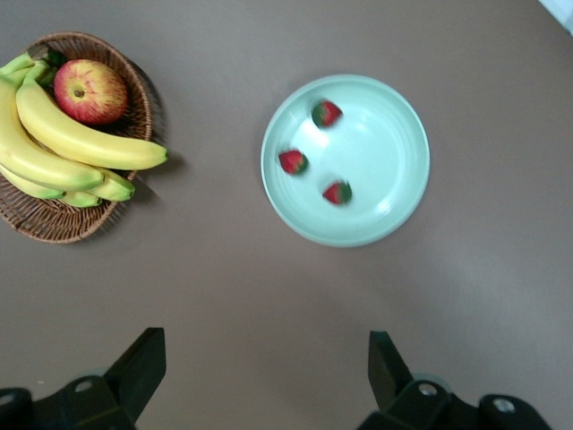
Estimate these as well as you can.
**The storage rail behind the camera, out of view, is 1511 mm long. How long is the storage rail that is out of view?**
The storage rail is 1511 mm long.

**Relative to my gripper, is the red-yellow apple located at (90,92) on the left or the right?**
The red-yellow apple located at (90,92)? left.

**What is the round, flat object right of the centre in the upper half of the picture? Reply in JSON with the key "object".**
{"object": "plate"}

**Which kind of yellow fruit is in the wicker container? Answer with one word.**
Bananas

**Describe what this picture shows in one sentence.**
A wicker basket holding bananas and an apple sits on a grey surface beside a light turquoise plate with three strawberries, with two black gripper fingers at the bottom edge.

